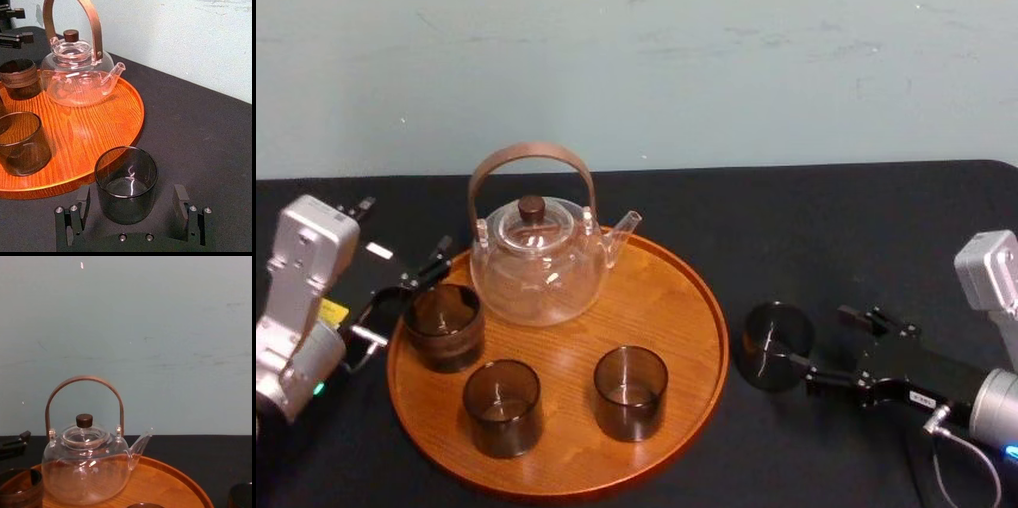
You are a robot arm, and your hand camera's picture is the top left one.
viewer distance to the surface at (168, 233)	21.8 centimetres
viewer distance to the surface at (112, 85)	37.1 centimetres
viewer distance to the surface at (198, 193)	25.4 centimetres
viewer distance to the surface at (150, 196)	20.7 centimetres
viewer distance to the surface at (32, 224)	22.5 centimetres
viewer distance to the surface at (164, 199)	24.8 centimetres
